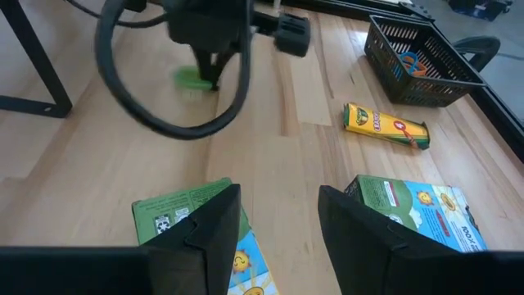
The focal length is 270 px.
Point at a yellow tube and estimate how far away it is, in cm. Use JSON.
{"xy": [385, 124], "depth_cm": 30.8}
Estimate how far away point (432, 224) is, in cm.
21.8
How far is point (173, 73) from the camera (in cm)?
31.7
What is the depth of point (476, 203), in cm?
27.6
